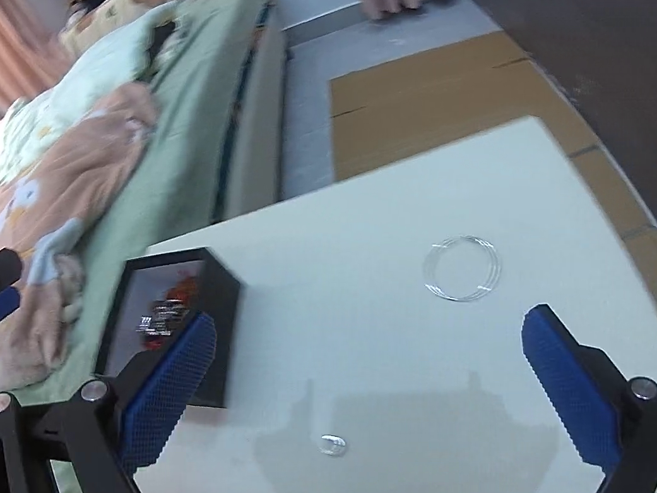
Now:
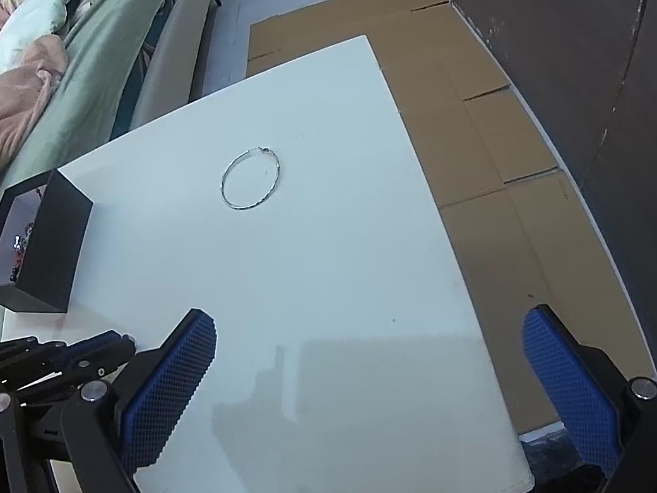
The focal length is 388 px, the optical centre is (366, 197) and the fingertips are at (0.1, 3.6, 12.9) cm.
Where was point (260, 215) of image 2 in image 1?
[485, 309]
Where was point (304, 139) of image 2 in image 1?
[510, 231]
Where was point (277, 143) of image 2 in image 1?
[479, 230]
